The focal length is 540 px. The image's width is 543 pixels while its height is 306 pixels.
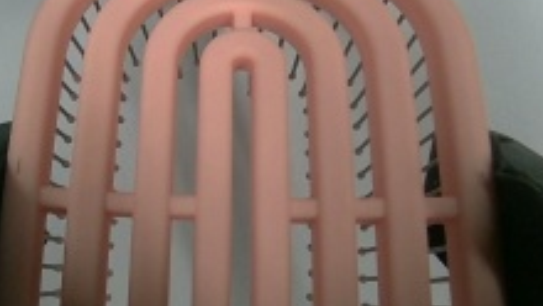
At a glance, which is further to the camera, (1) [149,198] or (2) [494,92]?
(2) [494,92]

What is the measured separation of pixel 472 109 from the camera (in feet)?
0.246

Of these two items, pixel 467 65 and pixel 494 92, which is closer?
pixel 467 65

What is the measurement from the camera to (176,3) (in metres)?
0.086

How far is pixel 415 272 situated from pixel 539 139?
0.390 feet

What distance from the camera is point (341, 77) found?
0.079 meters

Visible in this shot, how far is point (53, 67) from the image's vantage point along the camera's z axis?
2.91 inches

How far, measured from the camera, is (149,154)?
0.233 ft

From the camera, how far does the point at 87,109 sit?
0.072 meters

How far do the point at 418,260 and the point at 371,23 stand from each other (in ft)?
0.113

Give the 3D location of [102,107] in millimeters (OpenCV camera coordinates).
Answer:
(-24, -6, 72)

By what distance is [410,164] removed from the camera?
0.073 metres

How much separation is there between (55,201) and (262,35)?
0.040 metres

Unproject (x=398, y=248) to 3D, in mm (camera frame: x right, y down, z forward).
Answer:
(15, 12, 70)

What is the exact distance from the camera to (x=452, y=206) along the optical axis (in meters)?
0.072

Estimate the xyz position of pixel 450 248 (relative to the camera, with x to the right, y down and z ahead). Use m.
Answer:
(0.022, 0.012, 0.072)

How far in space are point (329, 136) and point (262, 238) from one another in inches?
0.66

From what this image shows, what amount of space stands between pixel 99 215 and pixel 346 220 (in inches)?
1.27

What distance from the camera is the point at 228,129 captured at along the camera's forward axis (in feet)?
0.248
